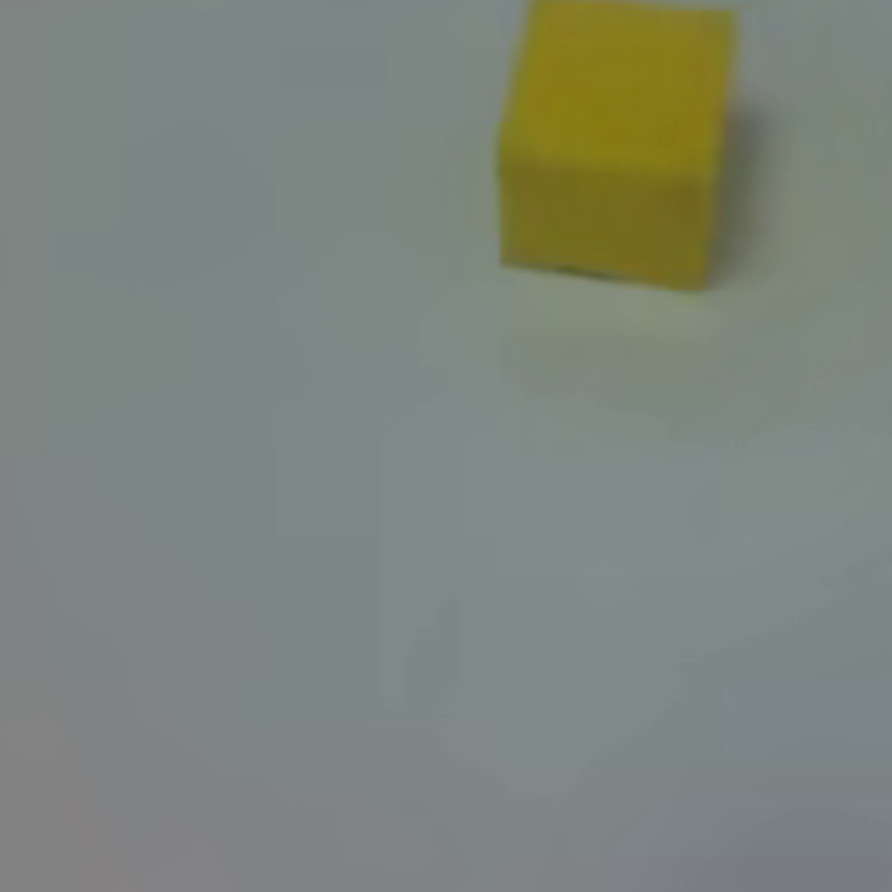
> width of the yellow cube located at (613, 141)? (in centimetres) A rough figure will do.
Around 4 cm
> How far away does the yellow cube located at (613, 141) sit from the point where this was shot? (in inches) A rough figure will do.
Around 15 in
